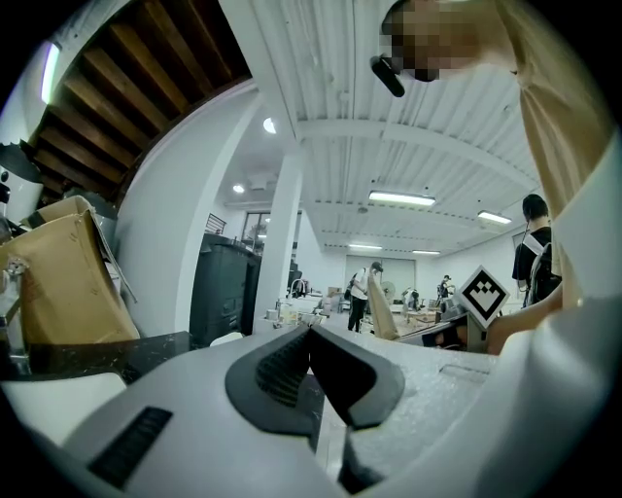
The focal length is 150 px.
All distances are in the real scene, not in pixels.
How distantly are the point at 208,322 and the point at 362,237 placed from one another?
4.09 m

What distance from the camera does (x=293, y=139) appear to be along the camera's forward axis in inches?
59.43

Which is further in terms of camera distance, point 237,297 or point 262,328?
point 237,297

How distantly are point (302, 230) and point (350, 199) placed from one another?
2189 millimetres

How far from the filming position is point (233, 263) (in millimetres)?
1081

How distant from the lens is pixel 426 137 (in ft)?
4.06

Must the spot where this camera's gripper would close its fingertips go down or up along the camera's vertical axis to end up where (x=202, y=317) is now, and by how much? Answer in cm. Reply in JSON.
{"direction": "down", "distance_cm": 37.9}

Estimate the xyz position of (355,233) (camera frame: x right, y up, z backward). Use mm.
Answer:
(1321, 529, -4333)

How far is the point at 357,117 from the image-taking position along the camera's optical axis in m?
1.36

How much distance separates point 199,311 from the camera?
78.6cm

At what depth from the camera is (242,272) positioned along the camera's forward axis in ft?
4.01

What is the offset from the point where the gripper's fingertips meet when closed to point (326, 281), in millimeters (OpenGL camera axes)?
(442, -891, -4396)

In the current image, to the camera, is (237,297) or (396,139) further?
(396,139)

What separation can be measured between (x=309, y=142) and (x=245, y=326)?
2473mm

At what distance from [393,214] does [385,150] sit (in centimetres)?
184.1

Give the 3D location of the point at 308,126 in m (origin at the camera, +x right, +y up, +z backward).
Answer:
(-0.037, 1.511, -1.470)

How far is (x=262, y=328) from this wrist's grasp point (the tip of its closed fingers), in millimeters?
994

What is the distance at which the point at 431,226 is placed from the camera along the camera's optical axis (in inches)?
131.58

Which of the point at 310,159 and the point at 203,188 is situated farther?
the point at 310,159

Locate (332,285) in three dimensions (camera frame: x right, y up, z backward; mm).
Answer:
(659, -1061, -4465)

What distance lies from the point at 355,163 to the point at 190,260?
2459 mm

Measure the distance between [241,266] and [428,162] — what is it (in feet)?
9.52

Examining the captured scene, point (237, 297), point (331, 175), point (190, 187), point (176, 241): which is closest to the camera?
point (176, 241)

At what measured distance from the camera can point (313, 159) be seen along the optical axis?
6.983 feet

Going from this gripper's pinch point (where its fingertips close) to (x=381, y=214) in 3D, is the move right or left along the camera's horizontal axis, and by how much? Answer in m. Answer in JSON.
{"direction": "right", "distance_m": 1.687}

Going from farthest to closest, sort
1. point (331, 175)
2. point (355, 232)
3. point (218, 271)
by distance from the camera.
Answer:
1. point (355, 232)
2. point (331, 175)
3. point (218, 271)

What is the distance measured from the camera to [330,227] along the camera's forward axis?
4.27 meters
